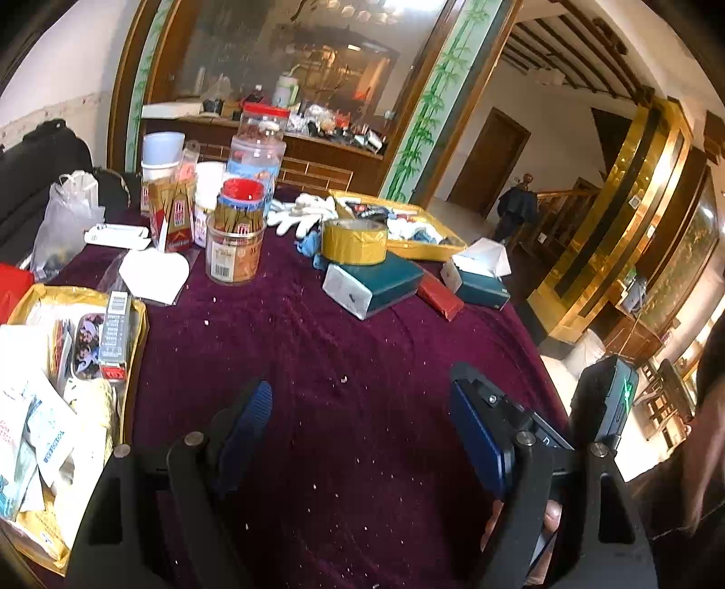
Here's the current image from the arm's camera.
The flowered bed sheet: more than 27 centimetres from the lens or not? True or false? flowered bed sheet not found
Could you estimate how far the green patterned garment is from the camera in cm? not in frame
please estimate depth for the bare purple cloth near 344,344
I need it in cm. roughly 35.2 centimetres
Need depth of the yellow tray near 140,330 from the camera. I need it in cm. roughly 22.1 centimetres
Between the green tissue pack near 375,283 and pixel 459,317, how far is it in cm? roughly 20.7 centimetres
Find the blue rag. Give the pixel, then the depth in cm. 313,244, 46.1 centimetres
